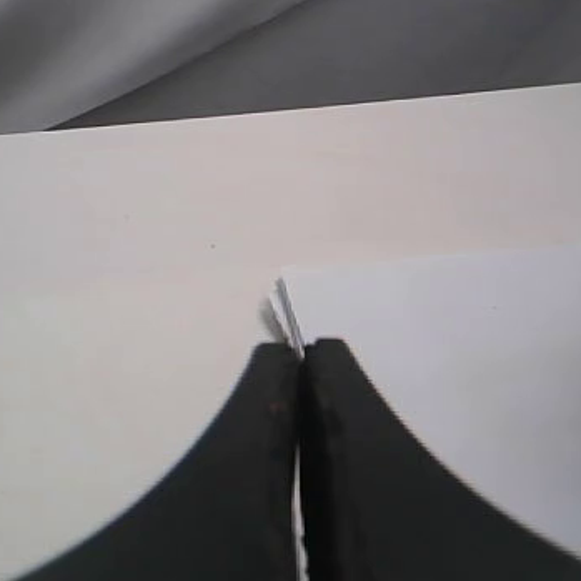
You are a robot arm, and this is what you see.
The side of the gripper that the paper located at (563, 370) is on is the right.
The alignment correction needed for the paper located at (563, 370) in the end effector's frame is 0.14 meters right and 0.15 meters down.
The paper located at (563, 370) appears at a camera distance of 0.42 meters.
